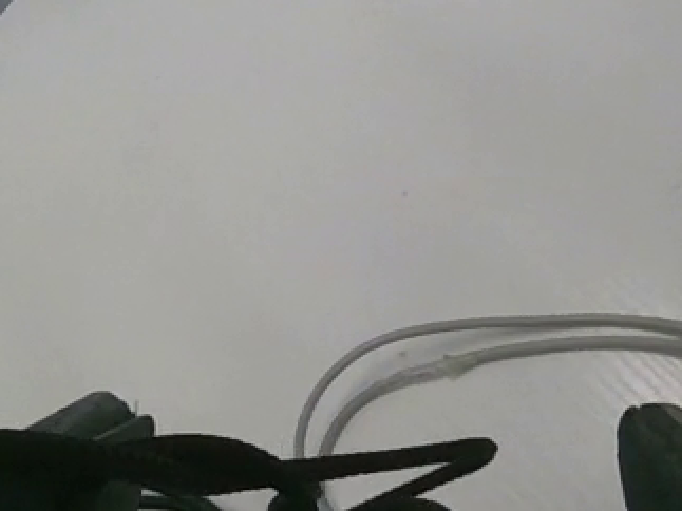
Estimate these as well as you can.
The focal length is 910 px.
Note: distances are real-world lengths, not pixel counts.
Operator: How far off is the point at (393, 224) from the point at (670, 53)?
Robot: 12.4 cm
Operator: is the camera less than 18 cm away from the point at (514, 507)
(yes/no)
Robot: No
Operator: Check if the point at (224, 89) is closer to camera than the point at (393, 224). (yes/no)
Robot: No
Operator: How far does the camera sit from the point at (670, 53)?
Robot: 33.5 cm
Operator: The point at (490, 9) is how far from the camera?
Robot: 39.1 cm
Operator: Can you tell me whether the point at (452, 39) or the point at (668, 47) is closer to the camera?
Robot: The point at (668, 47)
